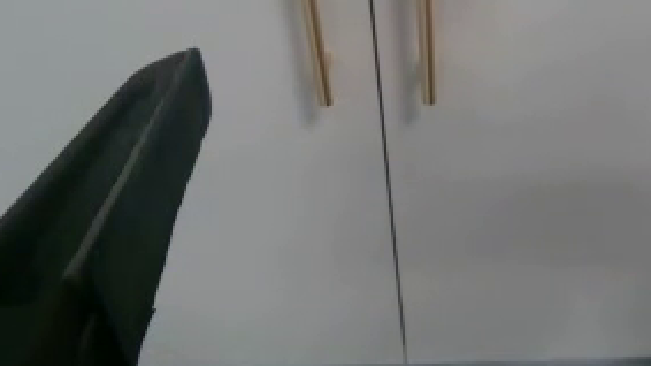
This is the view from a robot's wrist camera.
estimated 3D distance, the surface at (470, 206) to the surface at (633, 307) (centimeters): 26.2
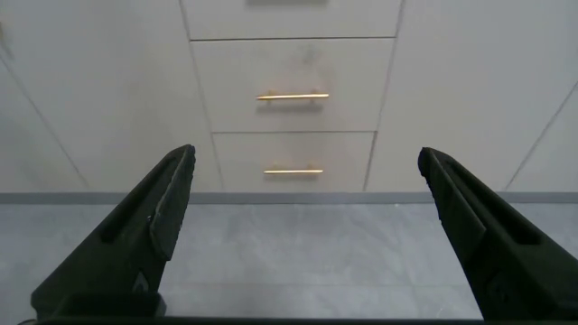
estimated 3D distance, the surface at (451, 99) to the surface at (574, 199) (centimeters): 61.8
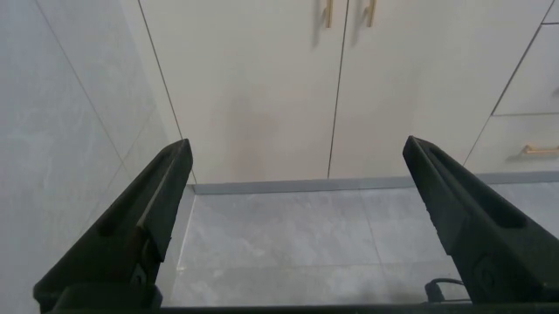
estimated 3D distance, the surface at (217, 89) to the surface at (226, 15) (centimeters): 16.5
